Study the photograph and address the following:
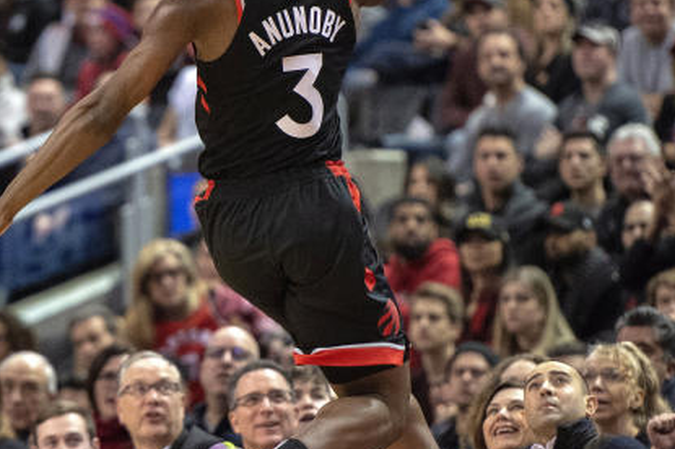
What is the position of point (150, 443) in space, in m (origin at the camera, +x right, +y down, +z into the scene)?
(-0.73, 0.86, 17.11)

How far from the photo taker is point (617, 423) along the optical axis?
15833mm

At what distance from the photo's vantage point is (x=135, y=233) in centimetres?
2550

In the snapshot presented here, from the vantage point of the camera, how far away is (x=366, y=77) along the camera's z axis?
86.7 feet

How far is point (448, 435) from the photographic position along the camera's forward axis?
18196 millimetres

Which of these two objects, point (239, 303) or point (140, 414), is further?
point (239, 303)

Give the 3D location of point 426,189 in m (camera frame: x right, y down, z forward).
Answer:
(0.47, -0.18, 22.94)

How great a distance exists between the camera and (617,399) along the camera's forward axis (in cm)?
1574

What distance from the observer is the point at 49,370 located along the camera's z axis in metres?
20.2

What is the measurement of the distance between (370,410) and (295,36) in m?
1.07

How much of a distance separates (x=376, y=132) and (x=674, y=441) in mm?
10622

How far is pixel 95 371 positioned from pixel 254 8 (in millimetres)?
7939

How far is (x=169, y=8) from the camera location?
467 inches

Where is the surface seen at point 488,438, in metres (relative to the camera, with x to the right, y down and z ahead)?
(0.54, 0.77, 15.67)

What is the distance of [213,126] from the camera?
1231cm

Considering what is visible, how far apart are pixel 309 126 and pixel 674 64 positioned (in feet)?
35.4

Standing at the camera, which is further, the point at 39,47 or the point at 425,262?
the point at 39,47

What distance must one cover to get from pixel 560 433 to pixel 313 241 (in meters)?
3.46

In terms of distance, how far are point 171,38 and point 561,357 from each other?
5.91m

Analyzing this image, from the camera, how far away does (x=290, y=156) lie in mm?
12212

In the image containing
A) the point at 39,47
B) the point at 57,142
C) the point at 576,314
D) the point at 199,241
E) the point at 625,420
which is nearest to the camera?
the point at 57,142

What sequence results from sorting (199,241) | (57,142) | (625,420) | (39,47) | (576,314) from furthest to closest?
1. (39,47)
2. (199,241)
3. (576,314)
4. (625,420)
5. (57,142)
